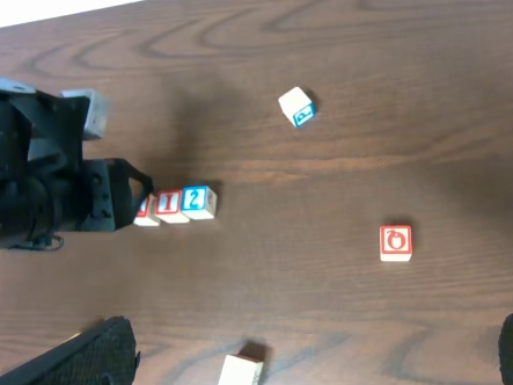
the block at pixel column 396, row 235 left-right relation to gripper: Right
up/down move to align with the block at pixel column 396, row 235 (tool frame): 112 mm down
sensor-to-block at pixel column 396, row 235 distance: 377 mm
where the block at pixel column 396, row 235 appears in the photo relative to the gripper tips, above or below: Above
